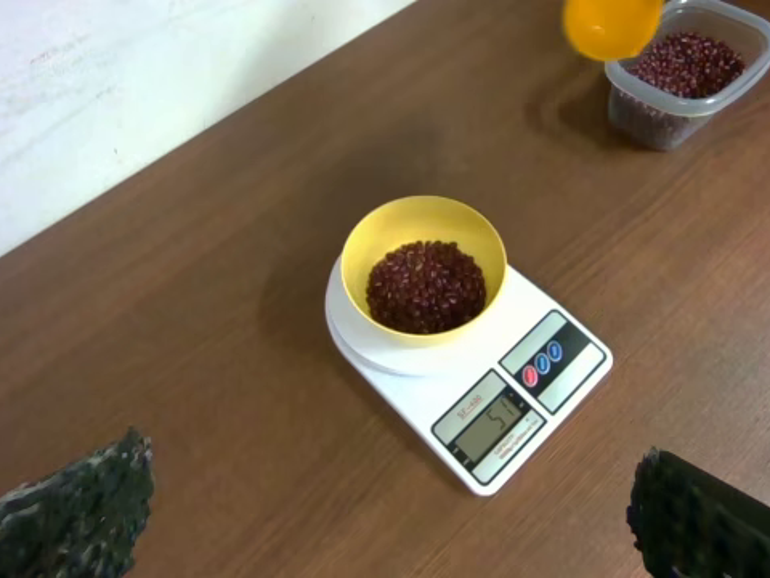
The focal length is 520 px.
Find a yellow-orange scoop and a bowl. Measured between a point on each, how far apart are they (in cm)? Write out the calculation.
Yellow-orange scoop: at (611, 26), depth ≈ 36.3 cm
Bowl: at (411, 219), depth ≈ 41.8 cm
Gap across the image ≈ 19.0 cm
Depth gap = 41.8 - 36.3 = 5.5 cm
Total distance = sqrt(gap across the image^2 + depth gap^2) = sqrt(19.0^2 + 5.5^2) = 19.8 cm
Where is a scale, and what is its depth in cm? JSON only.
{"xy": [486, 390], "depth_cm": 39.0}
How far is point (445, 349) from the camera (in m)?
0.39
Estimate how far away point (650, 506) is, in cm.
9.5
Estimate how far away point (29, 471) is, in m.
0.41
